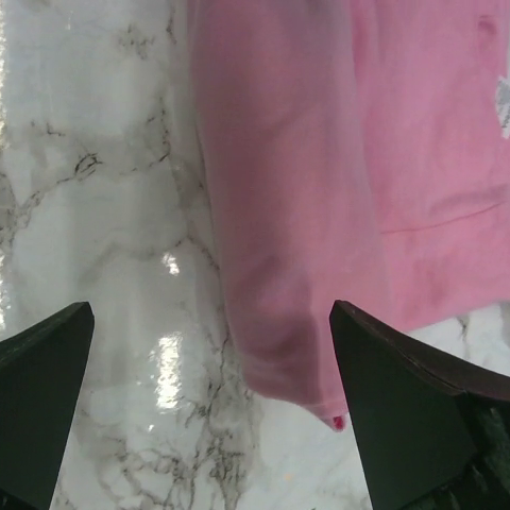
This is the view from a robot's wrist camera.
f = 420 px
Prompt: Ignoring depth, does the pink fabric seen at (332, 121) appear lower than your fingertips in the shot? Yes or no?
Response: no

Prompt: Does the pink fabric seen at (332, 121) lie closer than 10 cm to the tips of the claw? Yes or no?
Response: yes

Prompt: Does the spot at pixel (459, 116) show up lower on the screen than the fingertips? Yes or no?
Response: no

